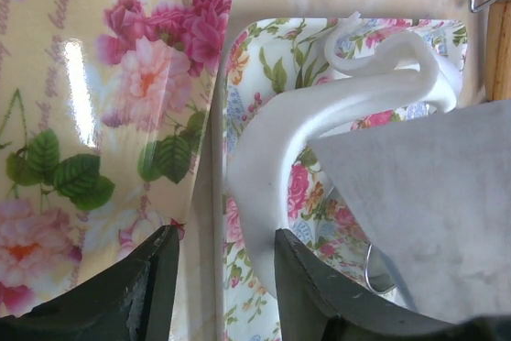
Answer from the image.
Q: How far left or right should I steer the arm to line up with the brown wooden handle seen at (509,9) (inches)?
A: Right: 8 inches
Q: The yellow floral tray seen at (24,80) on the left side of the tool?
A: Yes
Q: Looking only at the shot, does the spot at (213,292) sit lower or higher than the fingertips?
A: Lower
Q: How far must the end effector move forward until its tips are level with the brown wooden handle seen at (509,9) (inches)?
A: 8 inches
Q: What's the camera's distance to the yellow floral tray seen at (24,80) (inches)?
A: 4 inches
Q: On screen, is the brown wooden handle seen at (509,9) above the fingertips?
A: Yes
